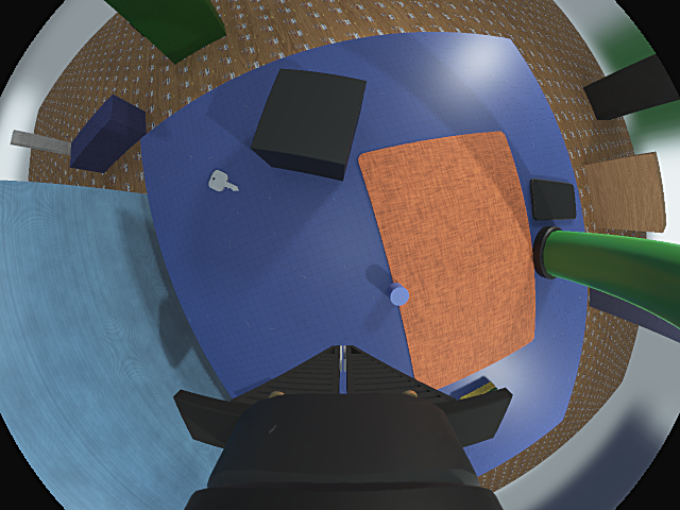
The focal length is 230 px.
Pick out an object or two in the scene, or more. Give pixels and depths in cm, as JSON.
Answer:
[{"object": "cylinder", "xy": [397, 293], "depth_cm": 27.2}, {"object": "box", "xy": [309, 122], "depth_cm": 19.6}, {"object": "key", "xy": [221, 182], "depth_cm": 27.4}, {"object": "phone", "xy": [553, 200], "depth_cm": 27.4}]

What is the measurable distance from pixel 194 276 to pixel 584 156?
9.114ft

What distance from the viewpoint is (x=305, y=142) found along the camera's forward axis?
0.652ft

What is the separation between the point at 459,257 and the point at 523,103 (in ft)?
1.05

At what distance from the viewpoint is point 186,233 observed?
0.28 meters

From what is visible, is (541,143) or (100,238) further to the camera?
(100,238)

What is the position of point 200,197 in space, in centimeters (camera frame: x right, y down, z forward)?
(-19.6, -8.1, 28.0)

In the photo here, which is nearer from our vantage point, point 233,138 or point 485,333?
point 233,138

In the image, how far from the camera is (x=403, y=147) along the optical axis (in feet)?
0.90

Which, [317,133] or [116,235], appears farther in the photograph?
[116,235]

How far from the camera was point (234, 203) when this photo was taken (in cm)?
28.2

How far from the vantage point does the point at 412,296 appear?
0.30 meters

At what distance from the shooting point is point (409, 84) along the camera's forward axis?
0.862 feet

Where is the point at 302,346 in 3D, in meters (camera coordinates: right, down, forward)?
(-0.053, 0.128, 0.306)

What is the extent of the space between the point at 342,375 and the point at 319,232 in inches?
8.24

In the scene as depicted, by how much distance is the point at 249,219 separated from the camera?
28.4 centimetres

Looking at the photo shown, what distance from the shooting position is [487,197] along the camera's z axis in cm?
28.1

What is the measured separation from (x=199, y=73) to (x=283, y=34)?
0.65 m
